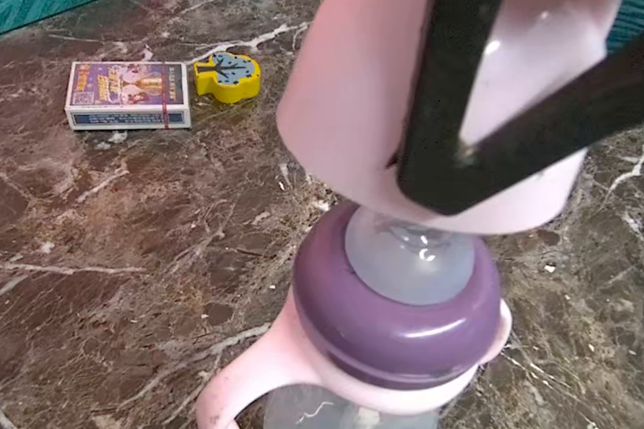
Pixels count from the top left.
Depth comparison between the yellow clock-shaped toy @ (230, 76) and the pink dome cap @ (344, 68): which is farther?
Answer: the yellow clock-shaped toy
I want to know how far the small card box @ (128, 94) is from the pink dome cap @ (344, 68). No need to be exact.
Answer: approximately 34cm
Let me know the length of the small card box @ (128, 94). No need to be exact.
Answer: approximately 9cm
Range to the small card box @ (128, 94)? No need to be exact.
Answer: approximately 40cm
